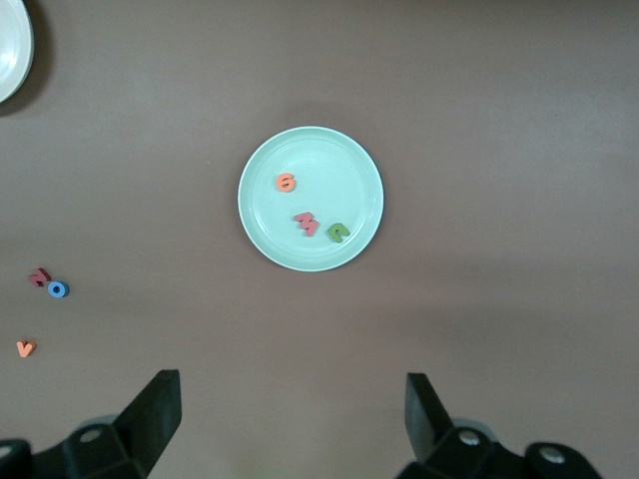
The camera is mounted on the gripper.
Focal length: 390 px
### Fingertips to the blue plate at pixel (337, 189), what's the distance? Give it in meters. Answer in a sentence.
I estimate 0.404 m.

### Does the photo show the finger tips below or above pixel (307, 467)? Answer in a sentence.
The finger tips appear above pixel (307, 467) in the photo.

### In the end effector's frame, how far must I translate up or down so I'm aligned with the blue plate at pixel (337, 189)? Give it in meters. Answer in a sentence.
Move 0.088 m up.

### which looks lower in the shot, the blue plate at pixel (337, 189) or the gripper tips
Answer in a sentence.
In the shot, the gripper tips appear lower than the blue plate at pixel (337, 189).

